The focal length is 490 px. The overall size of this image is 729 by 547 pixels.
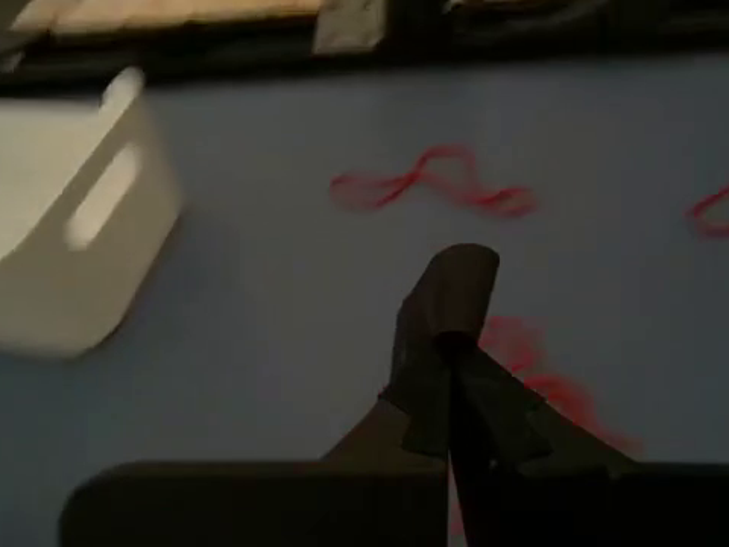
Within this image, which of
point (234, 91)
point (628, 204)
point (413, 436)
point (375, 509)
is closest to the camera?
point (375, 509)

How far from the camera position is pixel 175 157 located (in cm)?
35.8

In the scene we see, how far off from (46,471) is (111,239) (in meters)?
0.112

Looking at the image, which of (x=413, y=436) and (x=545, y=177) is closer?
(x=413, y=436)

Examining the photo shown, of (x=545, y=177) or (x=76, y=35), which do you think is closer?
(x=545, y=177)

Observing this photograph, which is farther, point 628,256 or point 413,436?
point 628,256

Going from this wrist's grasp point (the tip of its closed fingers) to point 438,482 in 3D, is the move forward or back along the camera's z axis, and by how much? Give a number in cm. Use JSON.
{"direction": "back", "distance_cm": 7.3}

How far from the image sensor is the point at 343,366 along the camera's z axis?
0.805 feet

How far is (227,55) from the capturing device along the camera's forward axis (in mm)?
404

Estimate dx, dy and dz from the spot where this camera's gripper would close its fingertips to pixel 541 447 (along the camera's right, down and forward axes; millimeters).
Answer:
(3, 2, -49)

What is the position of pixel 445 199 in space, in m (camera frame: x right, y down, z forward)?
(0.051, -0.046, 0.303)

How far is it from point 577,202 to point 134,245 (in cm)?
25.5

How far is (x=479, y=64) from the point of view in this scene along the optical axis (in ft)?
1.257

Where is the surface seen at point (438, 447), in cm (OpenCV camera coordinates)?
(0.9, 2.2, 6.1)

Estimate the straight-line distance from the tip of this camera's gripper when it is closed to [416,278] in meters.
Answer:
0.164

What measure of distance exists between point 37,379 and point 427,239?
0.219 metres

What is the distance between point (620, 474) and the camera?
0.036 meters

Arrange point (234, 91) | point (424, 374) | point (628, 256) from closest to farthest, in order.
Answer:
point (424, 374), point (628, 256), point (234, 91)

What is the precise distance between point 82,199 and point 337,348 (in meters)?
0.136

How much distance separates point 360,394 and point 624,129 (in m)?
0.253

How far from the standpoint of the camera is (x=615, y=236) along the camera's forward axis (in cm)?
27.0

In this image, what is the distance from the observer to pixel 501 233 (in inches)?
11.11

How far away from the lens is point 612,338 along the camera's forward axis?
23.4 centimetres

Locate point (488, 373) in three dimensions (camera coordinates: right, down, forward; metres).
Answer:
(0.022, 0.017, 0.085)

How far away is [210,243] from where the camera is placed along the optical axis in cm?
30.6

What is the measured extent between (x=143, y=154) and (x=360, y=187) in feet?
0.409

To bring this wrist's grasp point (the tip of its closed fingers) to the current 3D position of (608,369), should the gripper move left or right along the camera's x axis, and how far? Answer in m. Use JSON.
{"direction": "right", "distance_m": 0.097}
